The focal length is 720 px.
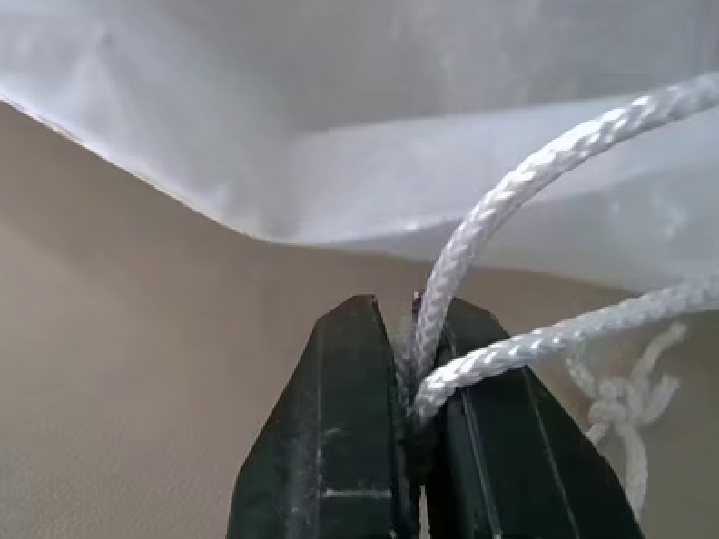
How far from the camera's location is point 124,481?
0.495ft

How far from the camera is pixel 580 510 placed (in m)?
0.062

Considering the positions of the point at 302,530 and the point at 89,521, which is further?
the point at 89,521

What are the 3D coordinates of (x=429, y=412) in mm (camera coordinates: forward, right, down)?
(72, 7, 14)

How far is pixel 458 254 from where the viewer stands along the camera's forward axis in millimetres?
82

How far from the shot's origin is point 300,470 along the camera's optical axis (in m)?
0.063

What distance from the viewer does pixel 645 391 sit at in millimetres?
160

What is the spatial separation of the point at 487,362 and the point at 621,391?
9.9cm

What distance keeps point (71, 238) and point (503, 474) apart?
13.7 centimetres

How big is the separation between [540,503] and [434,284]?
2.9 centimetres

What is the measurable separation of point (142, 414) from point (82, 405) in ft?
0.045

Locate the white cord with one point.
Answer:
[601,137]

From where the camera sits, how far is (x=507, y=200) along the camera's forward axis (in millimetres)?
80

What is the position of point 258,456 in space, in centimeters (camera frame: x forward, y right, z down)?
(6.7, -1.0, 1.8)

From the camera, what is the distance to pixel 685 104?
0.070 m

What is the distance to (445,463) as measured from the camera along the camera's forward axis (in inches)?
2.70
